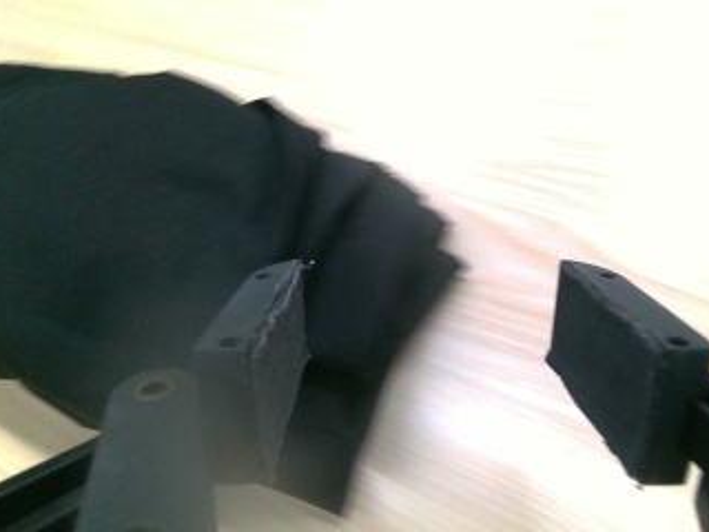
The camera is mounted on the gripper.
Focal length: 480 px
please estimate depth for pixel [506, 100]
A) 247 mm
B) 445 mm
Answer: A
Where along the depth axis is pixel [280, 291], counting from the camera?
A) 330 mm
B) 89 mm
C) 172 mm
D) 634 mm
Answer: B
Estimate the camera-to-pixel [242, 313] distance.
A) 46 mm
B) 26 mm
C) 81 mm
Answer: C
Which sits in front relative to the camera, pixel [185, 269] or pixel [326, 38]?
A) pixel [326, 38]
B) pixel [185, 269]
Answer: B
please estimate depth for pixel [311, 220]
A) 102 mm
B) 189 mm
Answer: B
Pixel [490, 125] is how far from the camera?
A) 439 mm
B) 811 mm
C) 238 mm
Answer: C
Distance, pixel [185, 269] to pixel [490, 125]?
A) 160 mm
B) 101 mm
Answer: A
